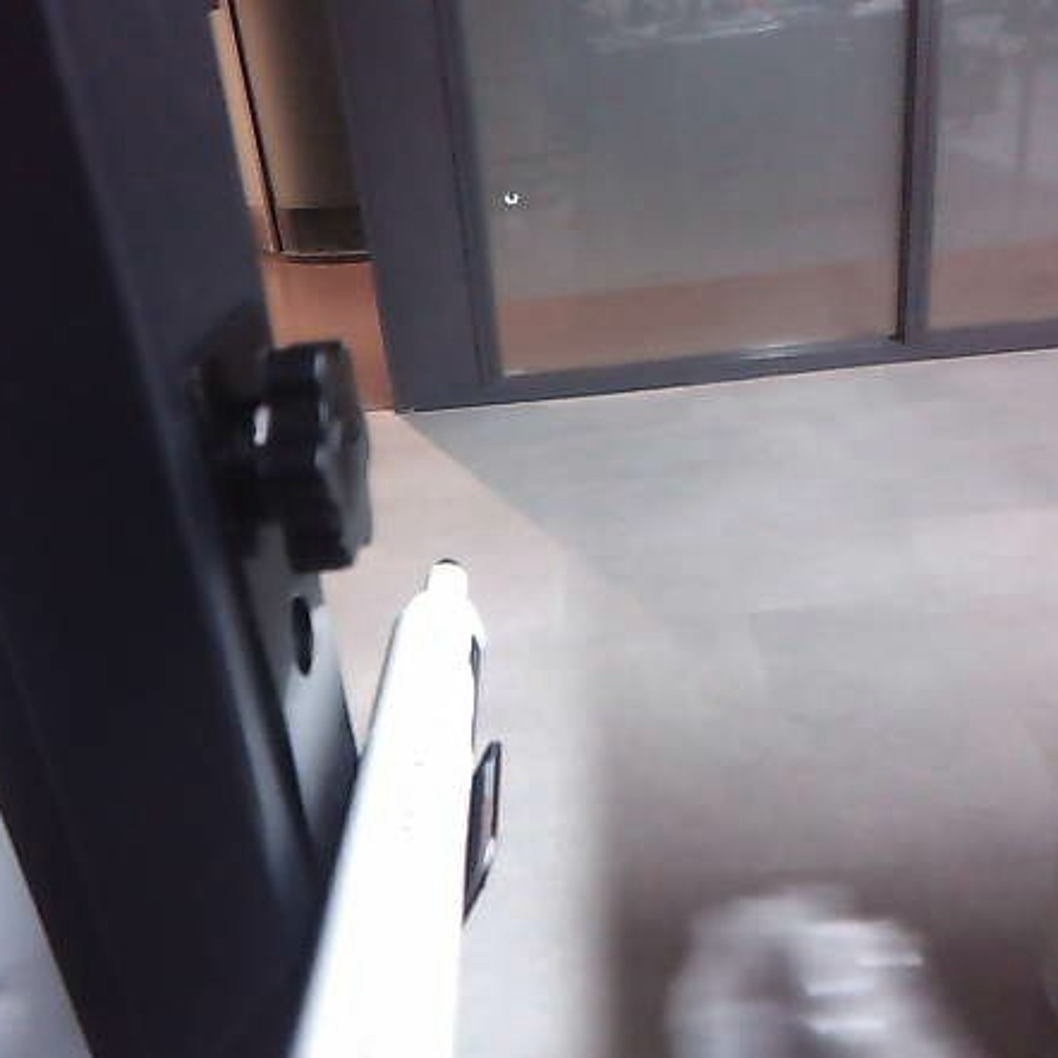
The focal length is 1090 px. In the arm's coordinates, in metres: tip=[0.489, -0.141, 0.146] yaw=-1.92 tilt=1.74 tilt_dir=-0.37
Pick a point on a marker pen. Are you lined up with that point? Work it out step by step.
Marker pen: at (398, 836)
Going straight down, the gripper lands at: (356, 1050)
Error right in the picture ~ 0.003 m
Error up in the picture ~ 0.028 m
Picture right, in the arm's axes = (cos(yaw), sin(yaw)) = (cos(-1.92), sin(-1.92)) = (-0.342, -0.940)
Picture up, in the arm's axes = (-sin(yaw), cos(yaw)) = (0.940, -0.342)
Move = error right * picture right + error up * picture up = 0.003 * (-0.342, -0.940) + 0.028 * (0.940, -0.342) = (0.025, -0.012) m
Target = tip + move = (0.489, -0.141) + (0.025, -0.012) = (0.514, -0.153) m
Length of the move = sqrt(0.025**2 + (-0.012)**2) = 0.028 m
Lined up (within 0.02 m)? 0.028 >= 0.02, so no
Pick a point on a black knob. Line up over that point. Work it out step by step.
Black knob: at (302, 453)
Going straight down, the gripper lands at: (356, 1050)
Error right in the picture ~ 0.001 m
Error up in the picture ~ 0.024 m
Picture right, in the arm's axes = (cos(yaw), sin(yaw)) = (cos(-1.92), sin(-1.92)) = (-0.342, -0.940)
Picture up, in the arm's axes = (-sin(yaw), cos(yaw)) = (0.940, -0.342)
Move = error right * picture right + error up * picture up = 0.001 * (-0.342, -0.940) + 0.024 * (0.940, -0.342) = (0.022, -0.009) m
Target = tip + move = (0.489, -0.141) + (0.022, -0.009) = (0.511, -0.150) m
Length of the move = sqrt(0.022**2 + (-0.009)**2) = 0.024 m
Lined up already (within 0.02 m)? 0.024 >= 0.02, so no
